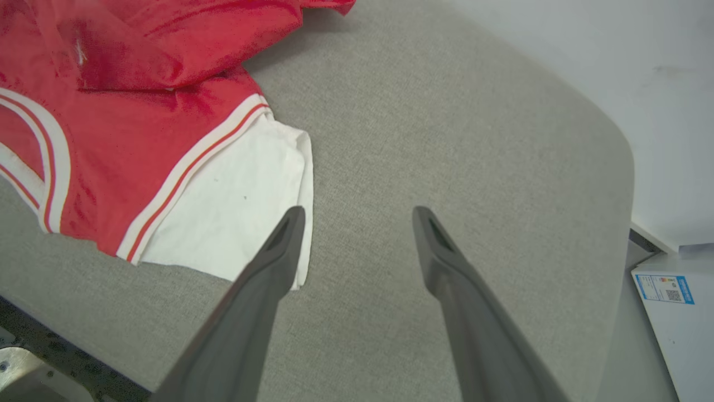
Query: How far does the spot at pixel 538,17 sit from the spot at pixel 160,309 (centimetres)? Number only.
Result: 64.0
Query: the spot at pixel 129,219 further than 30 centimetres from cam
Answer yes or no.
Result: no
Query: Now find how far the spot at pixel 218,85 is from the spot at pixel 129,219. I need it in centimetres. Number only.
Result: 13.1
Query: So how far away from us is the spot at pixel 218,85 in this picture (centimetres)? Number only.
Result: 23.0
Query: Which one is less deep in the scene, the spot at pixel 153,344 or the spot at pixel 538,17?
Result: spot at pixel 153,344
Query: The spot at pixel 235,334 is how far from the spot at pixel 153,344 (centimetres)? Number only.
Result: 21.1
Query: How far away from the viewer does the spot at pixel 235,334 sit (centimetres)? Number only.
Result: 6.3
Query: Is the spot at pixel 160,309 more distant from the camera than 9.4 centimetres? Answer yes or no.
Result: yes
